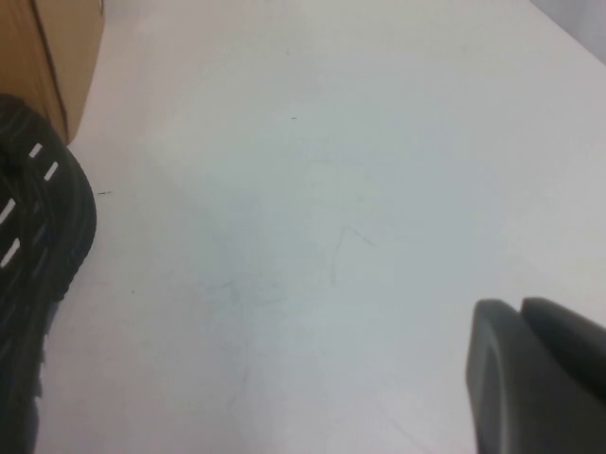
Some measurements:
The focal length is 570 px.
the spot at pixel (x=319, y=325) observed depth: 27.0 cm
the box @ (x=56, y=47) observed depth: 33.0 cm
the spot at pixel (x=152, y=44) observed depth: 46.1 cm
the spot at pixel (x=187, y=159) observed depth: 35.6 cm
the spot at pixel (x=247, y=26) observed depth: 49.6 cm
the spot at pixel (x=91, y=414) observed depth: 23.2 cm
